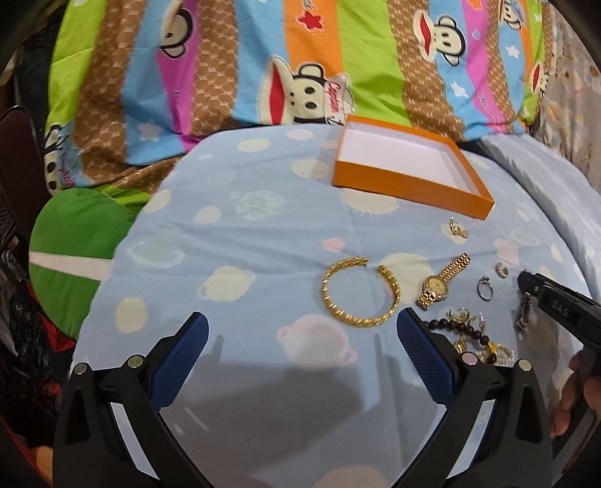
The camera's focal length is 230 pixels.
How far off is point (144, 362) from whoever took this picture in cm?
6.1 centimeters
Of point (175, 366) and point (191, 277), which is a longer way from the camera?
Point (191, 277)
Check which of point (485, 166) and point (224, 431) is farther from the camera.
Point (485, 166)
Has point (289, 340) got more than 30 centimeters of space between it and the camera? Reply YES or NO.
NO
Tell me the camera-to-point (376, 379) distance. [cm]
12.1 centimeters
